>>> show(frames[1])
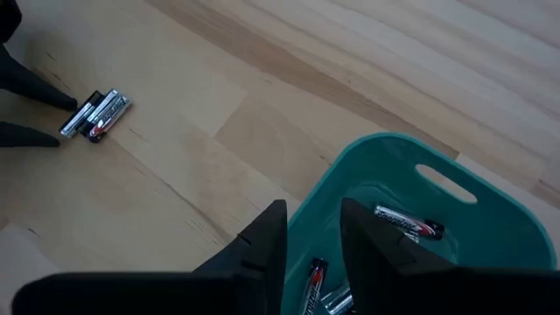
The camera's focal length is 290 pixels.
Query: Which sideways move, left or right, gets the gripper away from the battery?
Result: right
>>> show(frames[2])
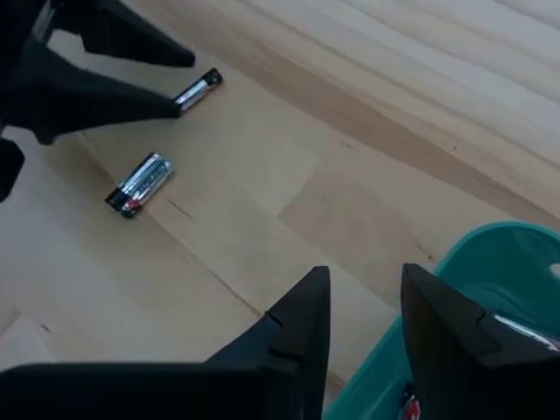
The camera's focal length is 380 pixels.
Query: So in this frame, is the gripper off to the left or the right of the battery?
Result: right
